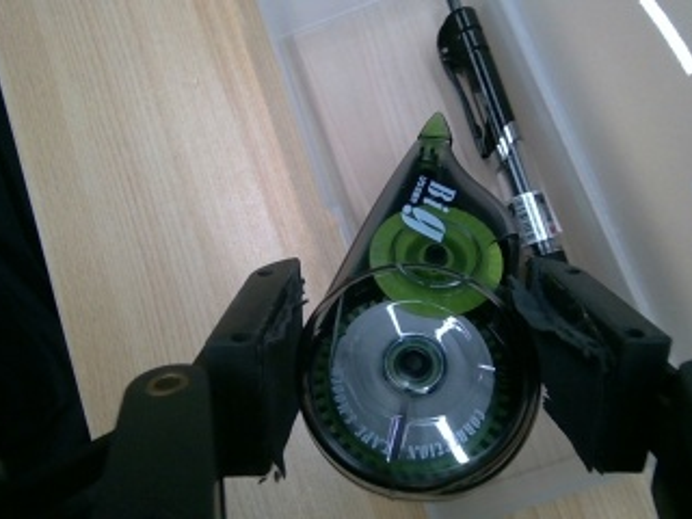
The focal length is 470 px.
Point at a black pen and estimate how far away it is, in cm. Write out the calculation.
Location: (463, 52)
Edges: (477, 140), (515, 125)
Size in the image = √((515 - 477)² + (140 - 125)²) = 41 px
True size ≈ 1.3 cm
Depth = focal length × true size / size in the image = 470 × 1.3 / 41 = 14.9 cm
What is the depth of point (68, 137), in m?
0.175
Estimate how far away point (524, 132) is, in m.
0.156
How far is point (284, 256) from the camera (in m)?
0.159
